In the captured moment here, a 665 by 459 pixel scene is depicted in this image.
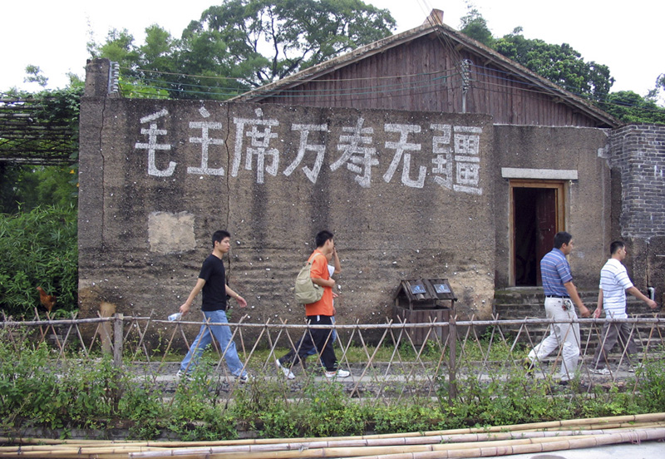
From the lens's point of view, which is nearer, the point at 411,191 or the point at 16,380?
the point at 16,380

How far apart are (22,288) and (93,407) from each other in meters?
4.05

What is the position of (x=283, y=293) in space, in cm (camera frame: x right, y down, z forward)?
(-65, 84, 727)

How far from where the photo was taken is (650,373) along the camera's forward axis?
4633 millimetres

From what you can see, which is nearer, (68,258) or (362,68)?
(68,258)

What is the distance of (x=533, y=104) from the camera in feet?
44.4

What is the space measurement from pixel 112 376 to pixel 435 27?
1116cm

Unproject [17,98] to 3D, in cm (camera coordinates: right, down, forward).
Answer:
(-476, -198, 830)

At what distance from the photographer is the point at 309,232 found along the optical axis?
24.1 feet

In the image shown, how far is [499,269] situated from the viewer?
8.85 m

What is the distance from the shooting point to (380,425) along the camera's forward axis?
4.16 m

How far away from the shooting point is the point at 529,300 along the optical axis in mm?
8508

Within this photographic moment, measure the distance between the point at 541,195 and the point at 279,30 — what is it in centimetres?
2016

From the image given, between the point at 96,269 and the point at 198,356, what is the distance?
10.2 feet

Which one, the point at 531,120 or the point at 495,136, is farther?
the point at 531,120

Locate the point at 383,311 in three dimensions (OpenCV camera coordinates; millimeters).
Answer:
(699, 1119, 7508)

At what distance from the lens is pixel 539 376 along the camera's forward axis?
4648 mm

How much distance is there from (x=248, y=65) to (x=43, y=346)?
68.4 ft

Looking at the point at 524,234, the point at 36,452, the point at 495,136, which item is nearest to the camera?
the point at 36,452

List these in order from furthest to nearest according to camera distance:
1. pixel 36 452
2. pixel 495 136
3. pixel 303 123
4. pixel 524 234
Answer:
pixel 524 234, pixel 495 136, pixel 303 123, pixel 36 452

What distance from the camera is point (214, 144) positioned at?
7199 mm

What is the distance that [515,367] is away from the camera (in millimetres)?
4461

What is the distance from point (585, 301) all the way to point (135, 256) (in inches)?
264
